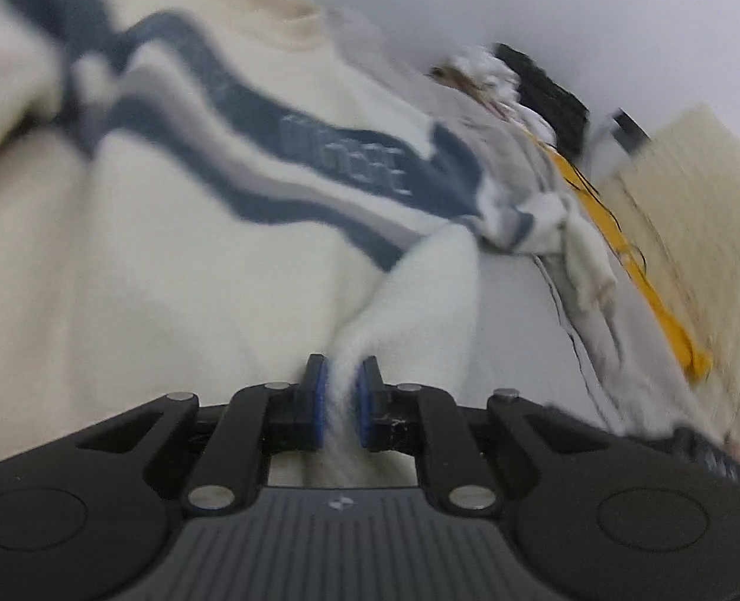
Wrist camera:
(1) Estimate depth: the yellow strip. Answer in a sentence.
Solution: The camera is 34.9 in from the yellow strip.
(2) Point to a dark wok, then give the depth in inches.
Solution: There isn't a dark wok in this view.
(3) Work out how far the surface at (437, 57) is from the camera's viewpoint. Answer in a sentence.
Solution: It's about 49.2 in away.
